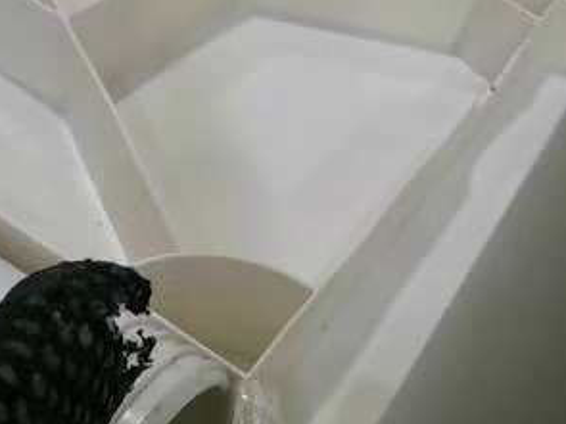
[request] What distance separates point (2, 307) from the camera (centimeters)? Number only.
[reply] 7.9
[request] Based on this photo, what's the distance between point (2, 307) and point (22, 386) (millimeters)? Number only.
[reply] 12
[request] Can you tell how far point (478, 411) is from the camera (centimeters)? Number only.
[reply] 7.2
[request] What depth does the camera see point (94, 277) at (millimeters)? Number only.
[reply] 91
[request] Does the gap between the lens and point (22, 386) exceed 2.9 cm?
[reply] yes
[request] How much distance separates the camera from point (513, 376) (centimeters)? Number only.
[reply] 7.1
